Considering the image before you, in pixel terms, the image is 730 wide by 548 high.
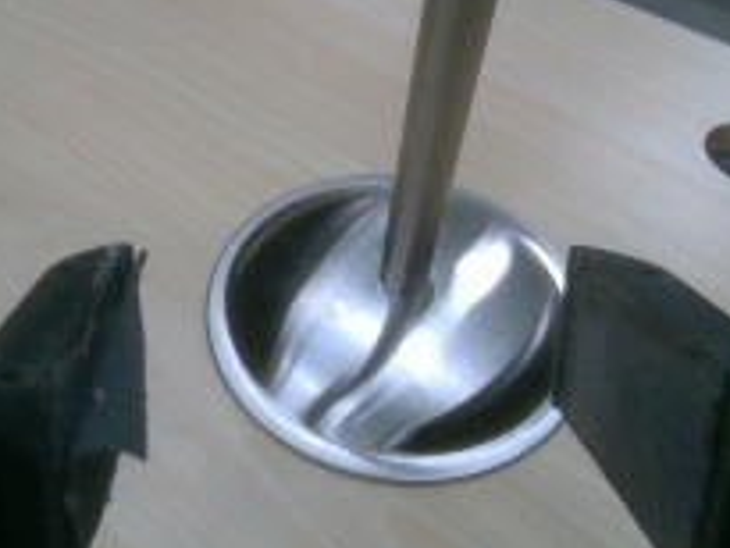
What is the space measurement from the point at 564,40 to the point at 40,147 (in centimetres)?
28.7

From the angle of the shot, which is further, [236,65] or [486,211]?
[236,65]

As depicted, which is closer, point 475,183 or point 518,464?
point 518,464

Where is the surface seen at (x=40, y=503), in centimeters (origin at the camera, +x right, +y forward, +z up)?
(-2.9, 6.7, -2.1)

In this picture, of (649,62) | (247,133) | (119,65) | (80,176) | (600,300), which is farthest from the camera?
(649,62)

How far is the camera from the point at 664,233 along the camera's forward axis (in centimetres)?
34.8

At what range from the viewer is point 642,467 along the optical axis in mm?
88

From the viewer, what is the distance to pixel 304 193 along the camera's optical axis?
33.5cm

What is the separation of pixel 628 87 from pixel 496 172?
0.10 m

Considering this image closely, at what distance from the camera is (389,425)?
0.27 metres

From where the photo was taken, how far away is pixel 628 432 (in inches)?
3.57

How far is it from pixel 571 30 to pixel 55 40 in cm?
28.9

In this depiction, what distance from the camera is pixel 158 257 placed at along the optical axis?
31.2 cm

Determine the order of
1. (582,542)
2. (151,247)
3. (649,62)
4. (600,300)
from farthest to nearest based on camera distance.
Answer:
(649,62) → (151,247) → (582,542) → (600,300)

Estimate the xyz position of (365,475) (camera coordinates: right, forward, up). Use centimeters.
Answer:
(-0.1, 26.0, -6.6)

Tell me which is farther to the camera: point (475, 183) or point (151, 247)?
point (475, 183)

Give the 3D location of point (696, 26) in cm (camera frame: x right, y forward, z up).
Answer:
(84.9, 208.3, 64.3)

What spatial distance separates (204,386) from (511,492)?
111 mm

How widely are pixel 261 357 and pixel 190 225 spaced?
76mm

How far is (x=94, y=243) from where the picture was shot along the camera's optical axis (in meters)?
0.31

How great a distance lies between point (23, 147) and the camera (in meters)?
0.35

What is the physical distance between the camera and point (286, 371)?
11.00 inches
